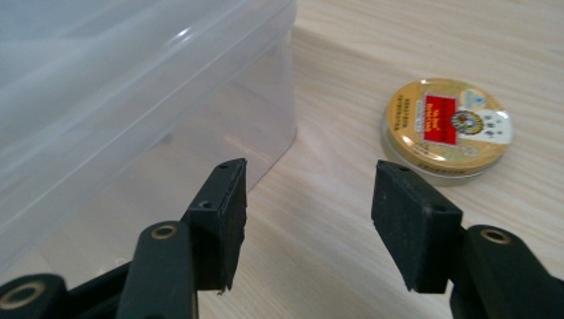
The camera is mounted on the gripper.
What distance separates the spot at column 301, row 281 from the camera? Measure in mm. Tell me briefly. Maybe 154 millimetres.
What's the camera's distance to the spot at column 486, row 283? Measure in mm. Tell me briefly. That's 55 millimetres.
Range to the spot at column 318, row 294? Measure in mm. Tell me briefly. Looks like 150 millimetres.
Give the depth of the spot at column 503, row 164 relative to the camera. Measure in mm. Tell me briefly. Maybe 179 millimetres.
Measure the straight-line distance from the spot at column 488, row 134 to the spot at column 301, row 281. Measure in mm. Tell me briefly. About 134 millimetres, straight-line.
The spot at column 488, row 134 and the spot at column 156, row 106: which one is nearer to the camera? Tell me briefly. I'd say the spot at column 156, row 106.
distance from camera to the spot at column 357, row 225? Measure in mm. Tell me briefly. Its depth is about 167 millimetres.
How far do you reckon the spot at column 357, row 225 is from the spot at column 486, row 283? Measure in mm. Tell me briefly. They're about 113 millimetres apart.
